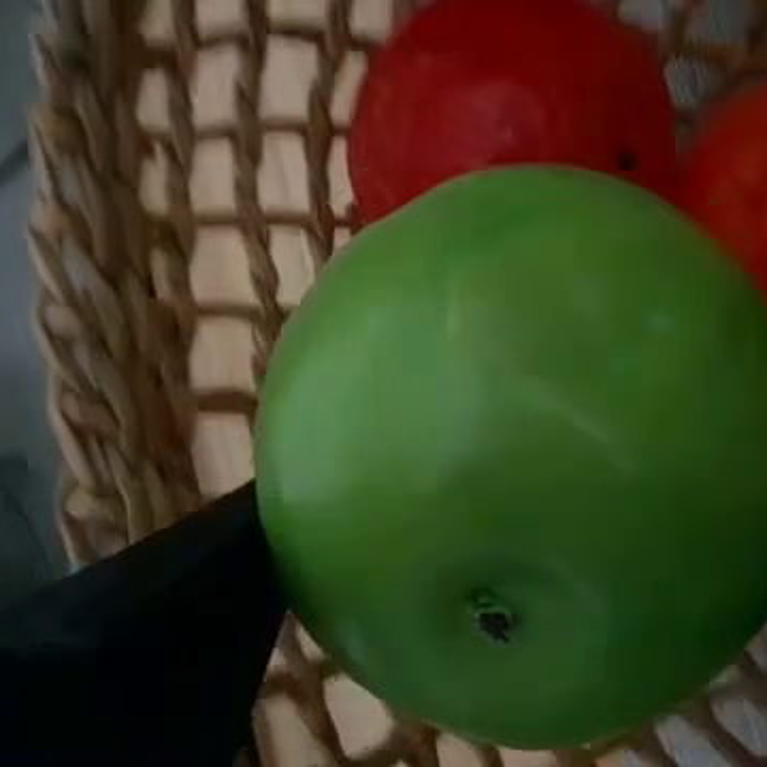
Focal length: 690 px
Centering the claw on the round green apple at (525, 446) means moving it 0.5 centimetres left and 2.5 centimetres up.
